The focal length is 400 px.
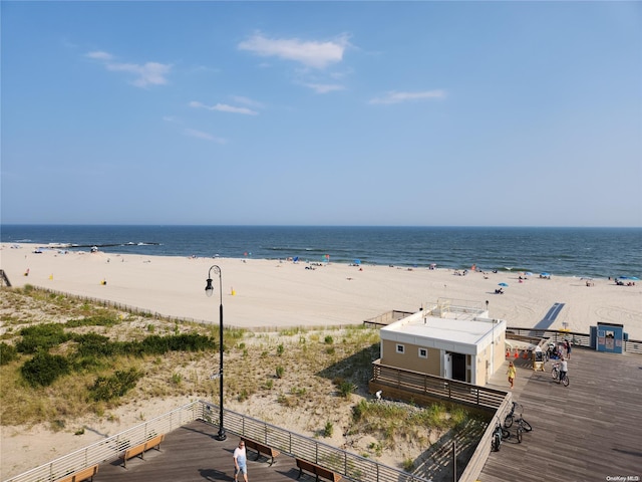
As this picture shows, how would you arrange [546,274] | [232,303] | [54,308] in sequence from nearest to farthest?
[54,308] < [232,303] < [546,274]

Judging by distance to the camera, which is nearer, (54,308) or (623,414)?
(623,414)

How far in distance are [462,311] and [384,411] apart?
980cm

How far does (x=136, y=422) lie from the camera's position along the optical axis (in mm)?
15773

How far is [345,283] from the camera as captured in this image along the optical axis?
5734 cm

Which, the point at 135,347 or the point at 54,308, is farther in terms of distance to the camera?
the point at 54,308

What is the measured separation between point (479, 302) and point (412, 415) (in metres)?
33.0

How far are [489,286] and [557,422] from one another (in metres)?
45.0

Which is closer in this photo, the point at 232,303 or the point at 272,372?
the point at 272,372

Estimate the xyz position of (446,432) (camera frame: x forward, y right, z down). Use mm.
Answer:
(14336, 4516, 6854)

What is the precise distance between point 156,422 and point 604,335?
2154 cm

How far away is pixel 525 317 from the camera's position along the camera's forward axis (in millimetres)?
37000

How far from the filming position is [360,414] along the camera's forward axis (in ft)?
52.4

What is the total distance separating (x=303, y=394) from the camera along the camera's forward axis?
703 inches

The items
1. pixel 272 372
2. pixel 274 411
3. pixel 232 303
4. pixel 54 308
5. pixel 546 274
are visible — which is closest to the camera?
pixel 274 411

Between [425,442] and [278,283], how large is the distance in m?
44.2

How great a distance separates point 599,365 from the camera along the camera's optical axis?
18.5 m

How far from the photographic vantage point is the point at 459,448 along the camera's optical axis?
13.4 meters

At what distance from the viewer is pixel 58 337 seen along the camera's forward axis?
2417 cm

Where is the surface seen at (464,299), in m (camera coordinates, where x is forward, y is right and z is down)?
(46.28, 16.67, 6.80)

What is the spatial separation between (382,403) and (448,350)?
3489mm

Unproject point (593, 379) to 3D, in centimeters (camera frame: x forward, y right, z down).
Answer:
(1680, 1145, 580)

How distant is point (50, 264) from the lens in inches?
2987
